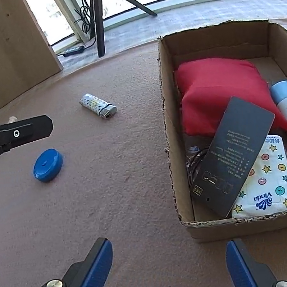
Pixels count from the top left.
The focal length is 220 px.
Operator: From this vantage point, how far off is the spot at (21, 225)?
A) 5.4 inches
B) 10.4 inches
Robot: B
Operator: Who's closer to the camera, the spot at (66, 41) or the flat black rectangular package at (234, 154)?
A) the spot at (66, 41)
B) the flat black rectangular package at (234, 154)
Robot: B
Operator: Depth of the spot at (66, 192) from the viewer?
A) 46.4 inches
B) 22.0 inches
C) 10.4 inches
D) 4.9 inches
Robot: C
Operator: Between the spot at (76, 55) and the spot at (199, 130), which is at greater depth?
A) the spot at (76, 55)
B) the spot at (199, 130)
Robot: A
